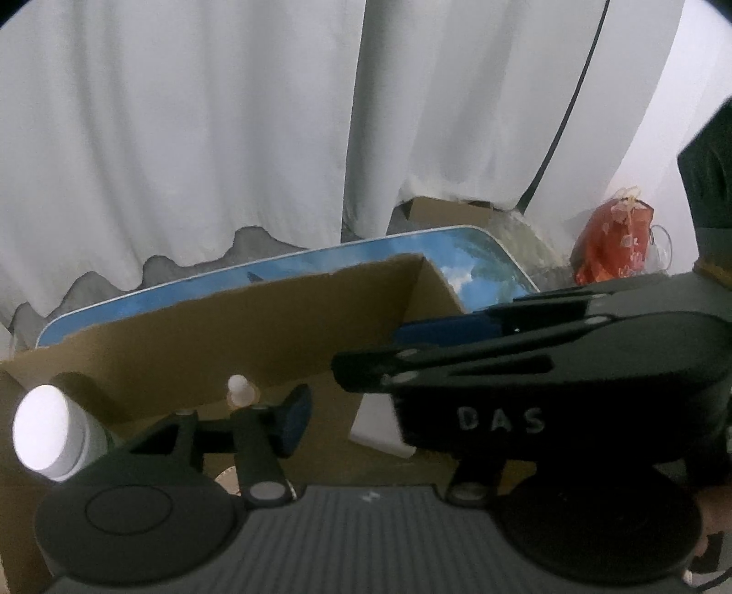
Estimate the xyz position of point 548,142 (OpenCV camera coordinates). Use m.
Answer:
(0.682, -0.639, 1.030)

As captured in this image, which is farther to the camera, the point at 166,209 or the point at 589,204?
the point at 589,204

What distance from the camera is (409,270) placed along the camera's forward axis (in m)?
0.22

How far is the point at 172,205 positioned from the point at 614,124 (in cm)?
140.2

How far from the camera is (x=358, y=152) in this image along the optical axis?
83.8 cm

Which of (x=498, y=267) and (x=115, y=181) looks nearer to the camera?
(x=498, y=267)

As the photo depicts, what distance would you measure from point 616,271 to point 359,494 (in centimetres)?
130.4

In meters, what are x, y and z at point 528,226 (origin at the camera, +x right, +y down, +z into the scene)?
(0.686, -0.362, 1.300)

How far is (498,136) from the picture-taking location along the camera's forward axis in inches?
38.20

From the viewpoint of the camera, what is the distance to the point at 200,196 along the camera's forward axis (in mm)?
787

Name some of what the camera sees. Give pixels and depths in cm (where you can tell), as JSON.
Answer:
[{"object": "small dropper bottle", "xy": [240, 388], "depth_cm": 16.2}, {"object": "red bag", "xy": [613, 241], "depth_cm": 92.8}, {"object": "open cardboard box", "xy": [228, 329], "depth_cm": 19.5}, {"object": "white-capped jar", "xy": [46, 433]}, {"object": "white plug charger", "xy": [377, 427], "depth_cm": 23.4}]

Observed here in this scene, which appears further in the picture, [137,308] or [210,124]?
[210,124]

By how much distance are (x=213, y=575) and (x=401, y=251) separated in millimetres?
371

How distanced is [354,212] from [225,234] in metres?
0.40

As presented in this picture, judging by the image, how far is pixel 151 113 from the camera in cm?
55.2

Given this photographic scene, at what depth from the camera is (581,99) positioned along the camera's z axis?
2.782 feet

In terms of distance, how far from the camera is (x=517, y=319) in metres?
0.14

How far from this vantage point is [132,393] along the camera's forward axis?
0.20 meters
